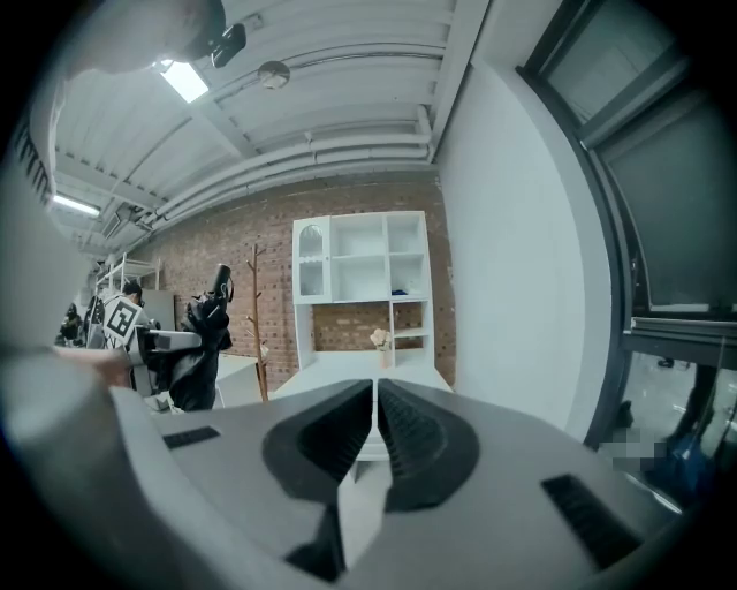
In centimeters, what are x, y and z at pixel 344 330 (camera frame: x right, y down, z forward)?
(-27.9, 31.3, 151.6)

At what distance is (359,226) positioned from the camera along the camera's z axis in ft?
4.603

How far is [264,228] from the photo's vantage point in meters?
1.575

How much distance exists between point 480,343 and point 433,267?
29.68 inches

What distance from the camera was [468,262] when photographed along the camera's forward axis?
4.032 feet

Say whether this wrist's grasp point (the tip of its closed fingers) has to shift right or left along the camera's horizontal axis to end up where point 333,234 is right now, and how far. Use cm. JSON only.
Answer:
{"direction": "left", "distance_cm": 32.9}

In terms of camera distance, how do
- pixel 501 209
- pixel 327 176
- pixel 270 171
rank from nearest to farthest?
pixel 501 209 → pixel 270 171 → pixel 327 176

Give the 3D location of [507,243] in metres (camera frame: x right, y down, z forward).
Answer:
(0.699, -0.274, 0.787)

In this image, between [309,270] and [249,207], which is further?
[249,207]

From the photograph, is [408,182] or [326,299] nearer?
[326,299]

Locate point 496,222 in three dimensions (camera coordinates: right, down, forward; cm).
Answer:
(69.0, -41.2, 84.4)

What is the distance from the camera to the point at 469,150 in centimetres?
94.3

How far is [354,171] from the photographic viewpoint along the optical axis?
1556mm

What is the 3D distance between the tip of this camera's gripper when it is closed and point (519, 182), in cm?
103.3

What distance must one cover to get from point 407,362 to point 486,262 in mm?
917

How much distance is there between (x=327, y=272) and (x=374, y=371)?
2.560 feet

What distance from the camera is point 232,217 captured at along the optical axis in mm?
1602

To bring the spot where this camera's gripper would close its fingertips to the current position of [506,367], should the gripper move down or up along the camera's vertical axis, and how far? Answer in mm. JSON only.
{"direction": "down", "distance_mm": 356}

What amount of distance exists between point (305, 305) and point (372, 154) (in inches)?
55.79

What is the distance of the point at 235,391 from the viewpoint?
1.071 m

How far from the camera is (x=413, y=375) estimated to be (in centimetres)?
108.3

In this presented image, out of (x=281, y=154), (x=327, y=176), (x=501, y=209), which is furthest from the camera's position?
(x=327, y=176)

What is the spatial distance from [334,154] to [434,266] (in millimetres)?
1342

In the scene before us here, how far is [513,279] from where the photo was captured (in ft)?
2.521

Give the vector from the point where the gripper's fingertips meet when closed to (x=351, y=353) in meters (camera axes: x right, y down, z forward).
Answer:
(-0.202, 0.443, 1.328)

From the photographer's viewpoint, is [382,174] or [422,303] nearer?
[422,303]

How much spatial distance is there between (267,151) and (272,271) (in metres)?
1.390
